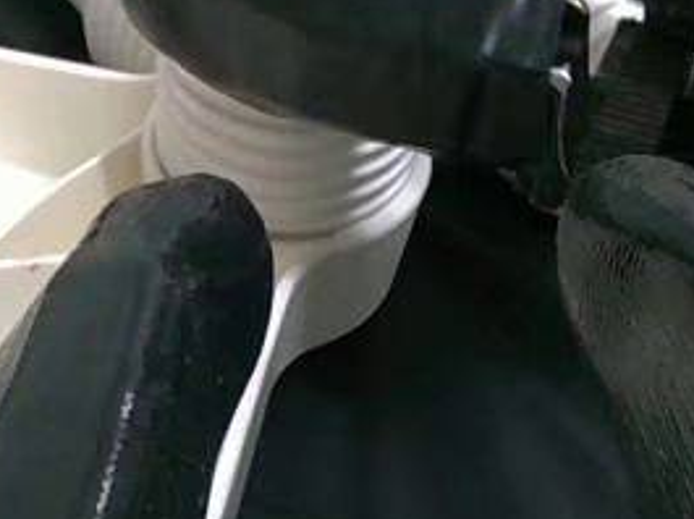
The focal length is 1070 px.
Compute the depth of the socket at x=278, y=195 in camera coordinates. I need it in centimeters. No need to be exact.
17 centimeters
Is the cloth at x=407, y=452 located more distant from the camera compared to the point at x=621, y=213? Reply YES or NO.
YES
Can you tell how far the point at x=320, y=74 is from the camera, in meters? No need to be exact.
0.13 meters
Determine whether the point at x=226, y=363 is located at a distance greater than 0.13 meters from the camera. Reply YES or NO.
NO
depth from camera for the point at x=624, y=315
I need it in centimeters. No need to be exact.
9 centimeters
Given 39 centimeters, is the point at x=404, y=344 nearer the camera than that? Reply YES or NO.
YES
